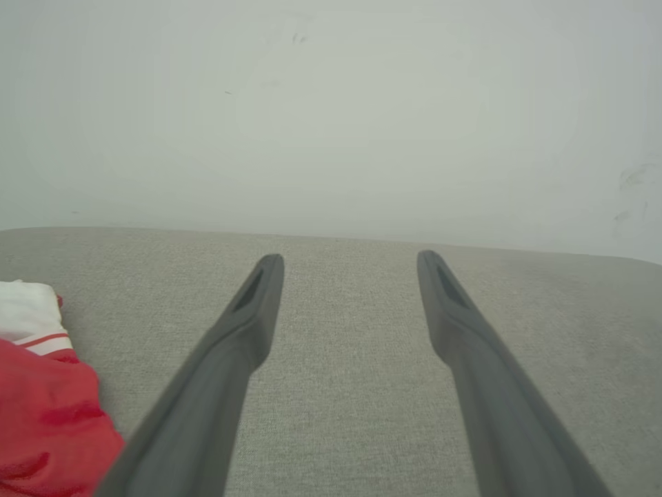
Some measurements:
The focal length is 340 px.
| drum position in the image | Not in the image |
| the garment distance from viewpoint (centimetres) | 19 |
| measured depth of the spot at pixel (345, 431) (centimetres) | 23 |
